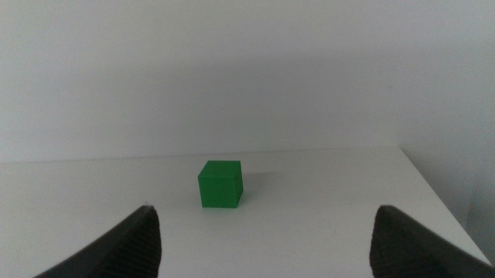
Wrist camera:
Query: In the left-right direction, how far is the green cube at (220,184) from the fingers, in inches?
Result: 1.7 to the left
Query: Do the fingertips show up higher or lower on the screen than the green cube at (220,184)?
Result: lower
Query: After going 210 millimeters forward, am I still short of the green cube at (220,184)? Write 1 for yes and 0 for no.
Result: 1
